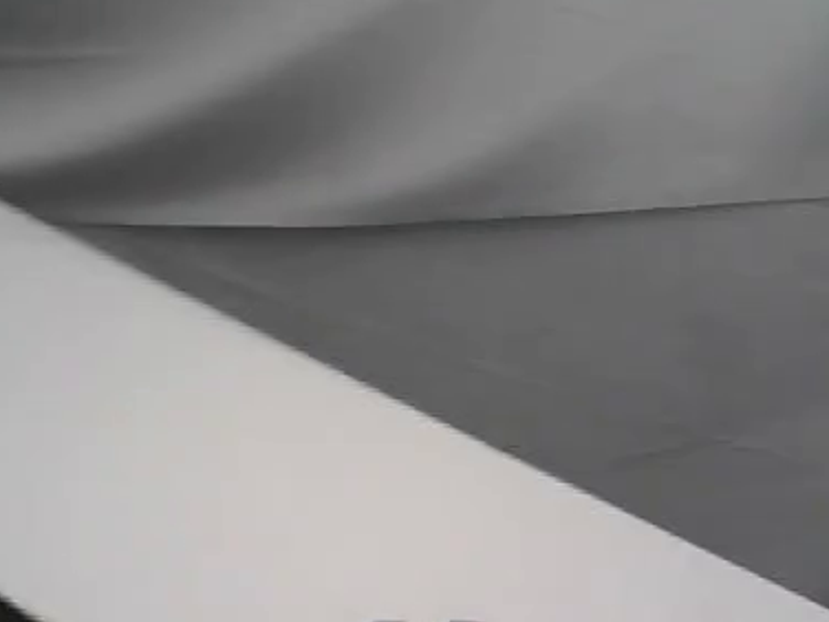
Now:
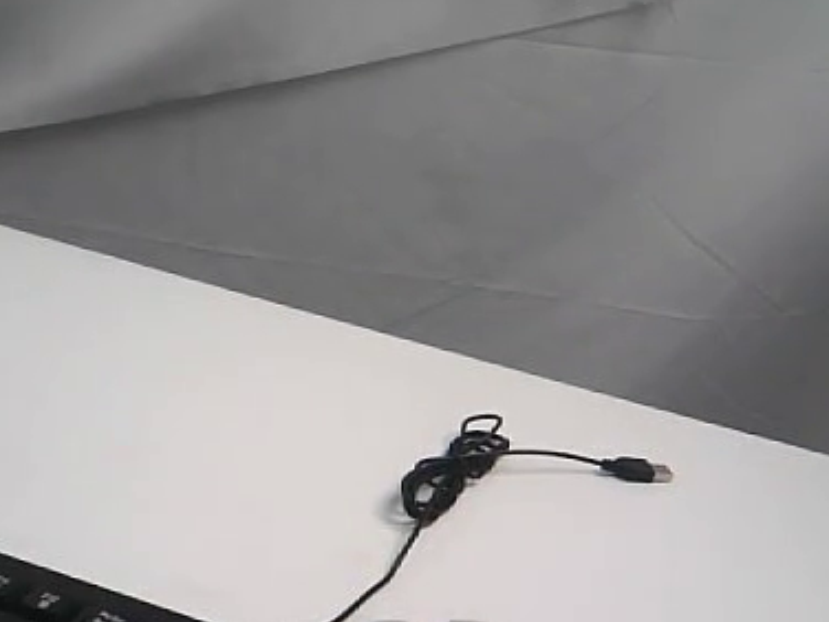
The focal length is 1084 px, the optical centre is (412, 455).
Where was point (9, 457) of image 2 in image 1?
[221, 596]
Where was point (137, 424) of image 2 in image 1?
[349, 578]
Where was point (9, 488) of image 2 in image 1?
out of view
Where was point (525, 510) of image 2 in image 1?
out of view
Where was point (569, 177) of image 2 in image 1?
out of view
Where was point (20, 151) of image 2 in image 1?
[301, 245]
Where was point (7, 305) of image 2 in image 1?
[253, 424]
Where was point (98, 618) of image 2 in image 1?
out of view
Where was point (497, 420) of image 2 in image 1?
out of view
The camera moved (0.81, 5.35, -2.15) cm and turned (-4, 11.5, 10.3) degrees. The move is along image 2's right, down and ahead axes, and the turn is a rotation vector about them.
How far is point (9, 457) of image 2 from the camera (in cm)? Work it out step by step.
In image 1: (221, 596)
Lens distortion: small
Without the rotation = (221, 596) rotated by (4, -11.5, -10.3) degrees = (12, 579)
Parallax in y = 579 - 457 = 122 px
Pixels from centre = 579 - 455 = 124 px
Depth = (focal length * move down - pixels from centre * move ahead) / parallax = (1084 * 5.35 - 124 * (-2.15)) / 122 = (5799.4 - (-266.6)) / 122 = 6066 / 122 = 49.7 cm
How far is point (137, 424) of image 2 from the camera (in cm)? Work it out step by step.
In image 1: (349, 578)
Lens distortion: small
Without the rotation = (349, 578) rotated by (4, -11.5, -10.3) degrees = (144, 534)
Parallax in y = 534 - 424 = 110 px
Pixels from centre = 534 - 455 = 79 px
Depth = (focal length * move down - pixels from centre * move ahead) / parallax = (1084 * 5.35 - 79 * (-2.15)) / 110 = (5799.4 - (-169.85)) / 110 = 5969.25 / 110 = 54.3 cm
